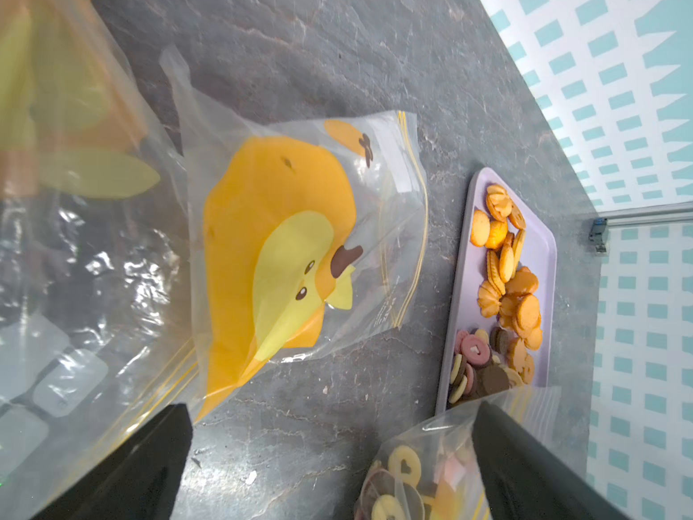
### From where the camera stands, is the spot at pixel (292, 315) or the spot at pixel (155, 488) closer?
The spot at pixel (155, 488)

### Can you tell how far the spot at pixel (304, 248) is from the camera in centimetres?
~12.1 cm

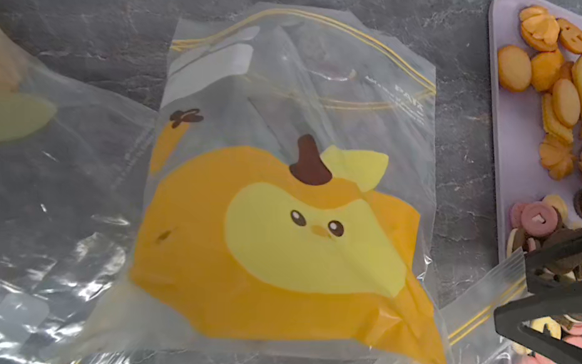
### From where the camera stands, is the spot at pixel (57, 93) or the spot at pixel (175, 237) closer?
The spot at pixel (175, 237)

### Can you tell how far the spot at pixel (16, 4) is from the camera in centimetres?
~28.7 cm

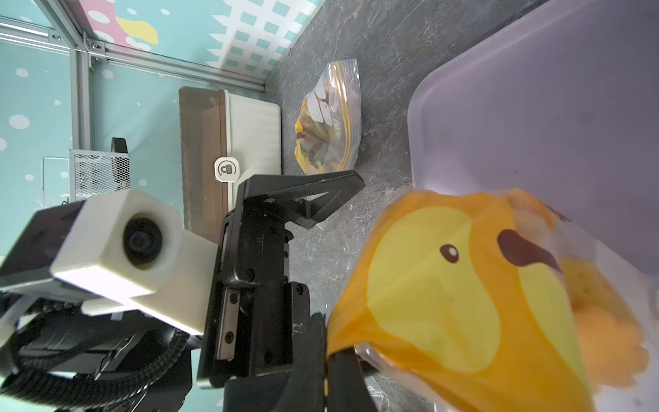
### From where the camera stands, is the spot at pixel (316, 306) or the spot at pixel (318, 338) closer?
The spot at pixel (318, 338)

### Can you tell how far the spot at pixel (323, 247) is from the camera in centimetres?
~43.1 cm

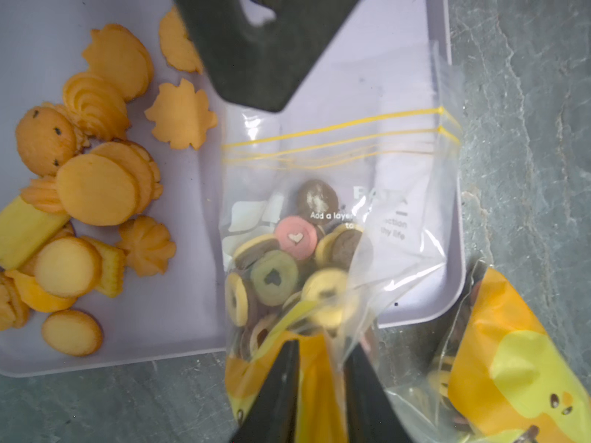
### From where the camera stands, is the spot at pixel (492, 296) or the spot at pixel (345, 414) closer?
The spot at pixel (345, 414)

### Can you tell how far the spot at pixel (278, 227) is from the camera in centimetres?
~16.5 cm

